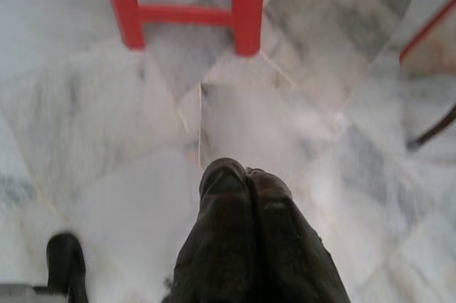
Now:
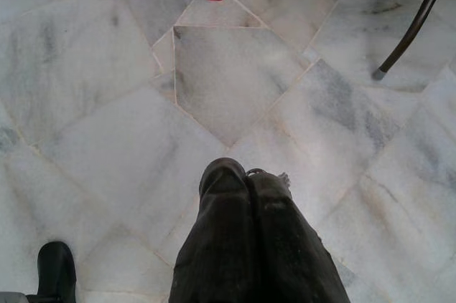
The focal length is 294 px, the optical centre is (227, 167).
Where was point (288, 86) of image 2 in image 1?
[317, 152]
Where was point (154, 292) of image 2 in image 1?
out of view
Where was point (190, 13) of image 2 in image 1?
[219, 70]
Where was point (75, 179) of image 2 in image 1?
[91, 241]
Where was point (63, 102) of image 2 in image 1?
[83, 157]
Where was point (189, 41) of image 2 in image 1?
[217, 99]
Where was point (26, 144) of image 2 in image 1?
[43, 200]
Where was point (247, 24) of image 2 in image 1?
[277, 84]
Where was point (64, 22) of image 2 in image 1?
[90, 74]
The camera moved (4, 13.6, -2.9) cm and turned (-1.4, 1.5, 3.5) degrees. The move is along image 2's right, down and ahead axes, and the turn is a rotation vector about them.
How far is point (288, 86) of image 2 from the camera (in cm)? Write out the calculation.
In image 1: (317, 152)
Lens distortion: small
Corrected for the turn = (317, 152) rotated by (1.4, -1.5, -3.5) degrees = (308, 140)
Parallax in y = 140 − 86 = 54 px
Pixels from centre = 140 − 167 = -27 px
Depth = (focal length × move down − pixels from centre × move ahead) / parallax = (294 × 13.6 − (-27) × (-2.9)) / 54 = (3998.4 − 78.3) / 54 = 3920.1 / 54 = 72.6 cm
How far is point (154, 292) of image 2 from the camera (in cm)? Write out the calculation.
In image 1: out of view, so can't triangulate
Estimated depth ≈ 62.6 cm
